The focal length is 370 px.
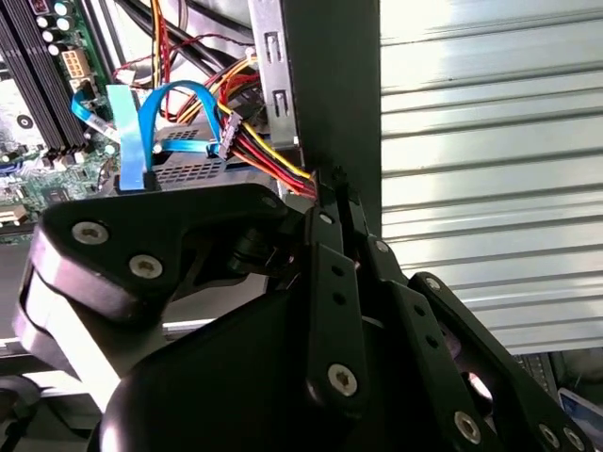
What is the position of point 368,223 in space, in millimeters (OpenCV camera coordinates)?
(35, 0, 188)

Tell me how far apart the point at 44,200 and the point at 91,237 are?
0.35m

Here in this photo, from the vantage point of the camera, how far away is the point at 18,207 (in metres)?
0.35

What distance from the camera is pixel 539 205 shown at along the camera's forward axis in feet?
1.27

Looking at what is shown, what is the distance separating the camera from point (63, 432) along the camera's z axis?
1.86 m

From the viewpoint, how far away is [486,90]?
324 mm

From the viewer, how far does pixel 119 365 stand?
64 millimetres

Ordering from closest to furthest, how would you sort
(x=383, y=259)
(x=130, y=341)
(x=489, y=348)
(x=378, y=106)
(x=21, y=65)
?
(x=130, y=341), (x=489, y=348), (x=383, y=259), (x=378, y=106), (x=21, y=65)

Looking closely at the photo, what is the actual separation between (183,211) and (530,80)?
34.5 centimetres

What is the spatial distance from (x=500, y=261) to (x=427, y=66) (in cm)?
24.3

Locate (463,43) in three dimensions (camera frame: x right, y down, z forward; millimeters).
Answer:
(134, -148, 303)

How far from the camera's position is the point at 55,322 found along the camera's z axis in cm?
7.1

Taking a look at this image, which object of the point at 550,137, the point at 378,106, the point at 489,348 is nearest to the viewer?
the point at 489,348

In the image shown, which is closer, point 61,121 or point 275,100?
point 275,100

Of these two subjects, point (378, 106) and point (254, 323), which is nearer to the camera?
point (254, 323)

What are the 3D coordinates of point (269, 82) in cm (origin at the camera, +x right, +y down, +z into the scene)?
(-1.3, -5.9, 15.5)

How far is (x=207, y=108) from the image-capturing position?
0.690 ft

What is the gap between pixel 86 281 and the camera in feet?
0.21

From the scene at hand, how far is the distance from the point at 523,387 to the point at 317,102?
0.397 ft

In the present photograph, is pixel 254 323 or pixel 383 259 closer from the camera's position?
pixel 254 323

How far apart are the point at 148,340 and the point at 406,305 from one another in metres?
0.06

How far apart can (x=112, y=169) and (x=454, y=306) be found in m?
0.32

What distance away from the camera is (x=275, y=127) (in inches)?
6.50
